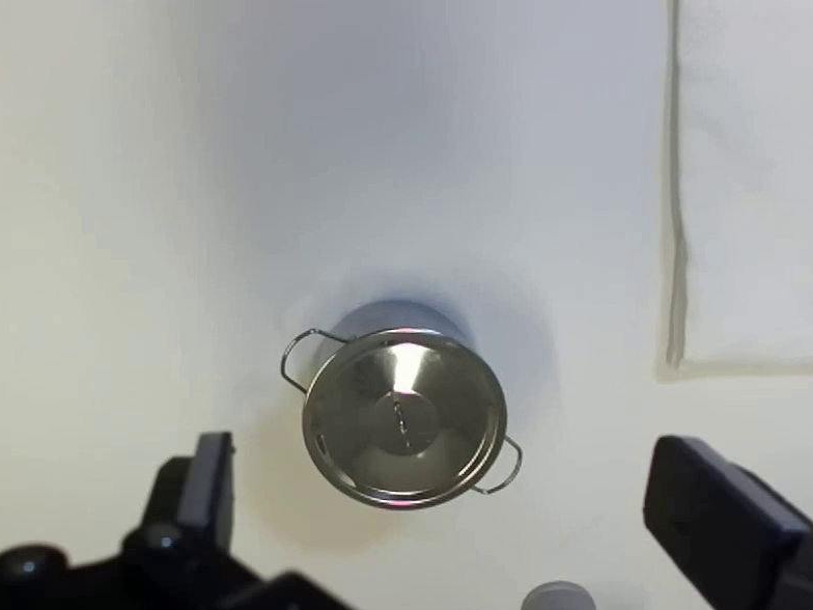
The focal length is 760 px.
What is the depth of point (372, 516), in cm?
47.6
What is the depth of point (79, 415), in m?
0.472
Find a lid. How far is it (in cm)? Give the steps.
Location: (405, 400)
Edges: (303, 419), (505, 419)
Span in pixels = 505 - 303 = 202 px
True span ~ 9.6 cm
Distance from the camera = focal length * true span / span in pixels = 760 * 9.6 / 202 = 36.1 cm
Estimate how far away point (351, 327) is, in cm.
41.8
